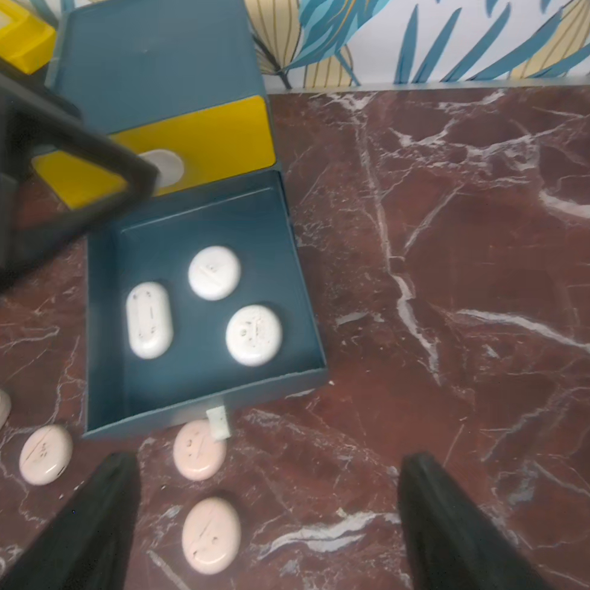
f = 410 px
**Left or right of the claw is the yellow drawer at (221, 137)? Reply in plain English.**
Relative to the gripper, the yellow drawer at (221, 137) is on the left.

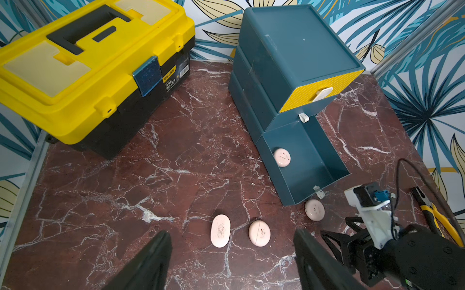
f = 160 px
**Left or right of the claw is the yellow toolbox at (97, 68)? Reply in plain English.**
Relative to the gripper, the yellow toolbox at (97, 68) is on the left.

